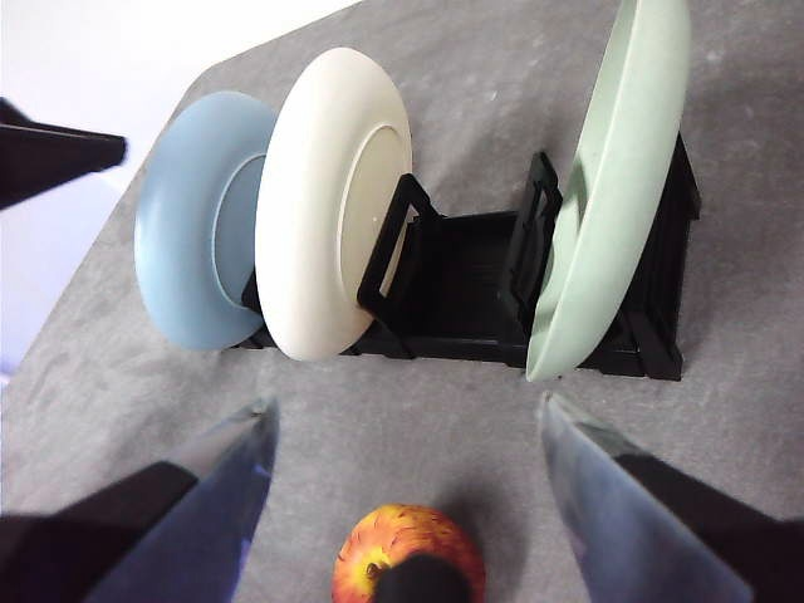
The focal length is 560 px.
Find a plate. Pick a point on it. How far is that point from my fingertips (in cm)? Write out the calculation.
Where the fingertips would meet: pixel (416, 435), depth ≈ 12.3 cm
Plate: pixel (339, 156), depth ≈ 29.9 cm
Forward = object depth - fingertip depth = 29.9 - 12.3 = 17.6 cm
Right of the fingertips ≈ -3.9 cm
Down from the fingertips ≈ -10.5 cm
Distance = √(forward² + right² + down²) = √(17.6² + (-3.9)² + (-10.5)²) = 20.9 cm
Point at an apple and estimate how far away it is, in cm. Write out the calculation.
Pixel: (395, 533)
Opposite edges: (339, 553), (479, 553)
Apparent span = 479 - 339 = 140 px
Real span ≈ 7.2 cm
Depth = focal length · real span / apparent span = 560 · 7.2 / 140 = 28.8 cm
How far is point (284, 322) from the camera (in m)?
0.308
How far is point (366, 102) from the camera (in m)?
0.319
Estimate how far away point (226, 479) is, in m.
0.099
